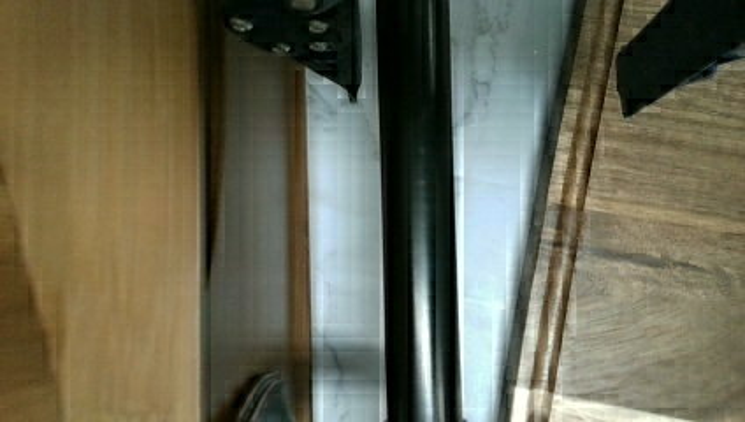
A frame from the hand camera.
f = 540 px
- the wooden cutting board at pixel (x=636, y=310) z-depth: 21.3 cm
